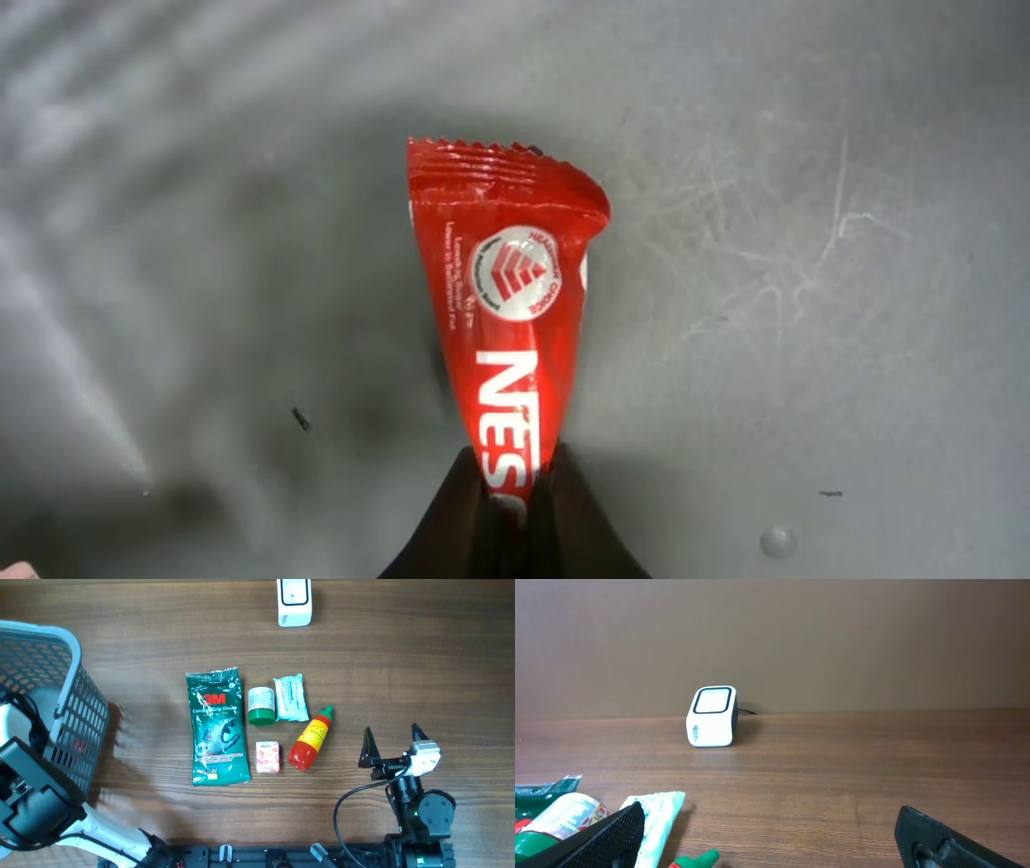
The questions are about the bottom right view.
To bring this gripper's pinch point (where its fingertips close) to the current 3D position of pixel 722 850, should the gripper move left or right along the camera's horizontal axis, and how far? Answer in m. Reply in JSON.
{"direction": "left", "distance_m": 0.055}

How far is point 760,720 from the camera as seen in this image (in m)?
0.611

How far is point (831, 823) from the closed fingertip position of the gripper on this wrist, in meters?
0.257

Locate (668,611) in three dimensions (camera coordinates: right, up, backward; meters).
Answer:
(-0.218, 0.242, -0.562)

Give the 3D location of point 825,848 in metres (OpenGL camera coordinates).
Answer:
(0.062, -0.141, -0.291)

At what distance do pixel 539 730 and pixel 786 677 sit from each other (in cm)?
64.0

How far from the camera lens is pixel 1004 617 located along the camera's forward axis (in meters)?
0.499

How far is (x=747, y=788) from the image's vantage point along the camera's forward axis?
398 millimetres

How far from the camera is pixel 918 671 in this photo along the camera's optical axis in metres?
0.561

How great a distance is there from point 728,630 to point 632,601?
21.7cm

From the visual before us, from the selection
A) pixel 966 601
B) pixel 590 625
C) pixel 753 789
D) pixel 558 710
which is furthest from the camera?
pixel 558 710

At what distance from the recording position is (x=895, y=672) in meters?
0.567

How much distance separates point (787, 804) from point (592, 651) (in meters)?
0.596

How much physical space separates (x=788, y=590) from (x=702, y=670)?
0.854 ft

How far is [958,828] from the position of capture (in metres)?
0.301

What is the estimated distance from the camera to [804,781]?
1.318 ft

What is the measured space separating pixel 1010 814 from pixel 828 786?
0.715 feet

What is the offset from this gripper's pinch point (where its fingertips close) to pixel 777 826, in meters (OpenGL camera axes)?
(0.010, -0.095, -0.230)

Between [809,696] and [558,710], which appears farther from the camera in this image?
[558,710]

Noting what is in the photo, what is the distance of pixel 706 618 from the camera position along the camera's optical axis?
1.837 ft

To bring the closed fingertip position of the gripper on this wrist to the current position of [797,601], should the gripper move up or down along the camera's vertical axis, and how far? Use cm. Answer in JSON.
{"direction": "up", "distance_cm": 28.2}

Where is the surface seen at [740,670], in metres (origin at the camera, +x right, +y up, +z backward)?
(-0.069, 0.121, -0.605)

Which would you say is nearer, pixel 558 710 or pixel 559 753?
pixel 559 753

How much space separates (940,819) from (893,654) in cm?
35.8

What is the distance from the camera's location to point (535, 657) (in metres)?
0.645

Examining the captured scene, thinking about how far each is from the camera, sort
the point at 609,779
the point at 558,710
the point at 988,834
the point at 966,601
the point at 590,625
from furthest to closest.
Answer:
1. the point at 558,710
2. the point at 590,625
3. the point at 966,601
4. the point at 609,779
5. the point at 988,834

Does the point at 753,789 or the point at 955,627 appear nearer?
the point at 753,789
